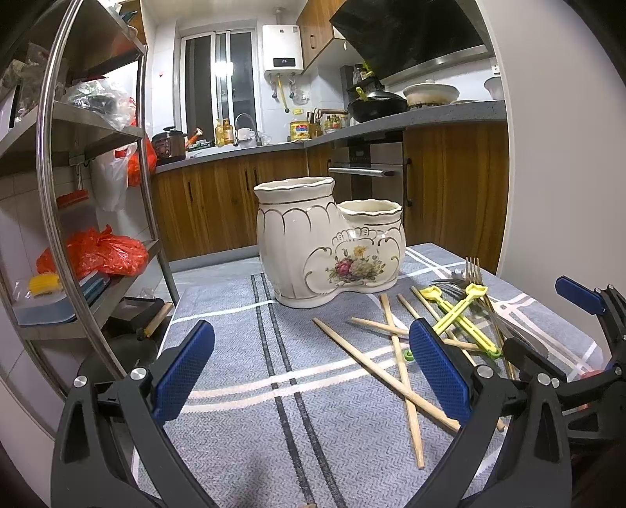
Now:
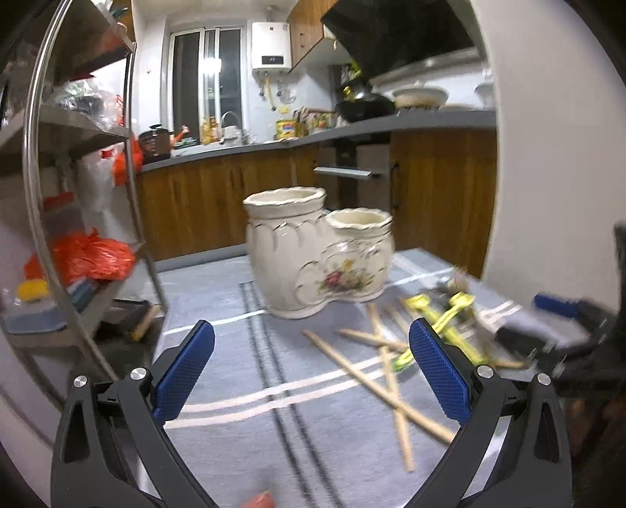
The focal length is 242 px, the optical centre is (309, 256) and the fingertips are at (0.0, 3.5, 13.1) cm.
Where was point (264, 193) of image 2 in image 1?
[275, 182]
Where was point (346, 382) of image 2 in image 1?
[355, 371]
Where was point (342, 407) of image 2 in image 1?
[350, 397]
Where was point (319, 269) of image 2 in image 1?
[330, 255]
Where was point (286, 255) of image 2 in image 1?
[296, 241]
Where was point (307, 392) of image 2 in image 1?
[313, 381]
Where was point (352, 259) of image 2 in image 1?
[363, 246]
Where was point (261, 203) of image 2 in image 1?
[271, 188]
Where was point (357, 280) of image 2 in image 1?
[369, 268]
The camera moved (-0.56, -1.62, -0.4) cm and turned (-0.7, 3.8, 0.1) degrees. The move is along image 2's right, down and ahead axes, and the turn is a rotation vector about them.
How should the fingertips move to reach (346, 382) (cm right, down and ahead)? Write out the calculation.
Match in image 1: (355, 371)
Lens distortion: too large to triangulate
Depth ≈ 18.2 cm
Right of the camera ≈ 3.1 cm
Down from the camera ≈ 10.6 cm
Offset = (right, down, depth) − fingertips = (3.1, 10.6, 18.2) − (0.0, 3.5, 13.1) = (3.1, 7.1, 5.1) cm
Would the fingertips close on that exact spot? no
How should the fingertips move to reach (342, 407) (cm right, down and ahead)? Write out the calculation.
Match in image 1: (350, 397)
Lens distortion: too large to triangulate
Depth ≈ 15.7 cm
Right of the camera ≈ 2.5 cm
Down from the camera ≈ 11.6 cm
Offset = (right, down, depth) − fingertips = (2.5, 11.6, 15.7) − (0.0, 3.5, 13.1) = (2.5, 8.1, 2.6) cm
Would the fingertips close on that exact spot? no
